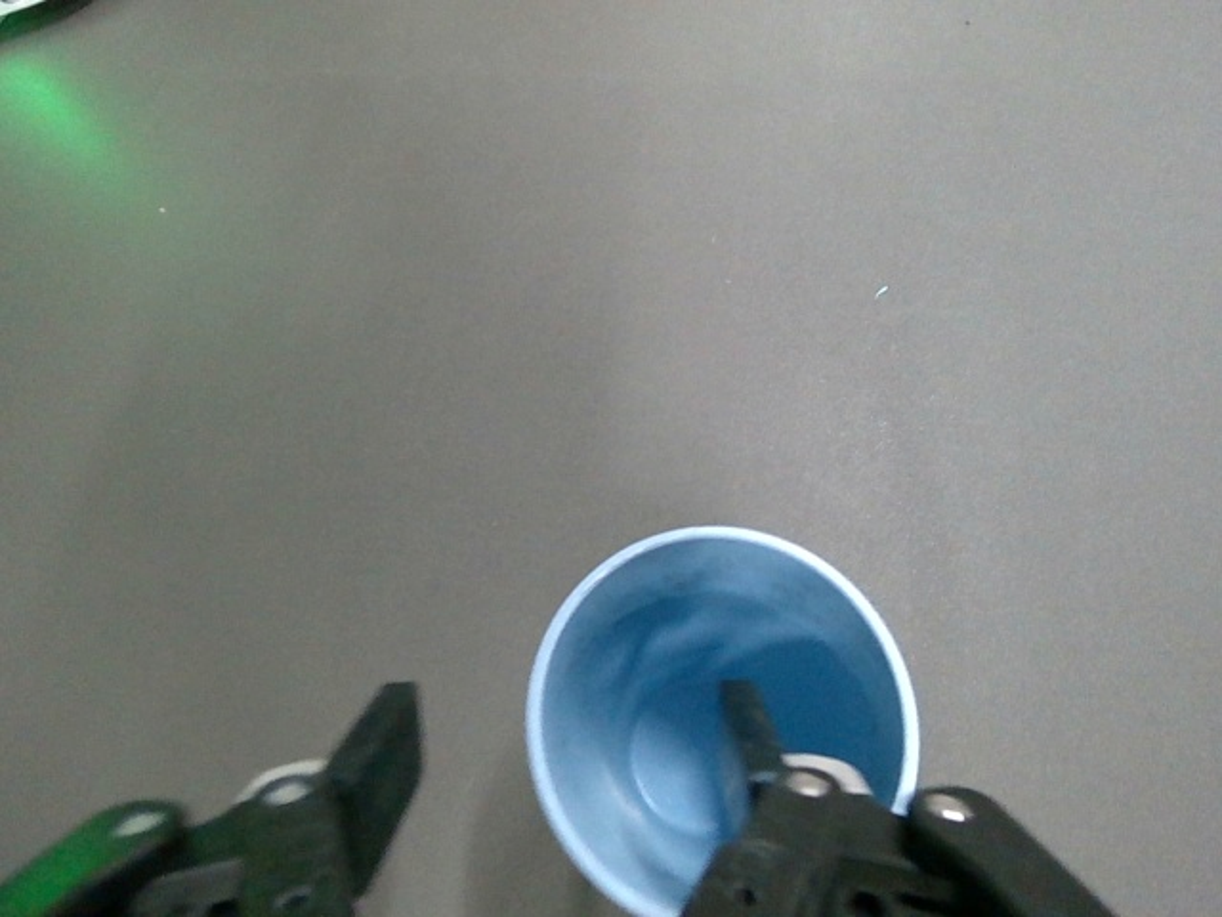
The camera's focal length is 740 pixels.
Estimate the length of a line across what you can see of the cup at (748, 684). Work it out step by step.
Actual size ~ 8.4 cm
Edge pixels: (536, 785), (881, 622)
Size in pixels = sqrt((881 - 536)**2 + (785 - 622)**2) = 382 px
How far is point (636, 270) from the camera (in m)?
0.33
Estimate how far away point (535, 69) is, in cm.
39.8
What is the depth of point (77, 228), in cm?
36.9
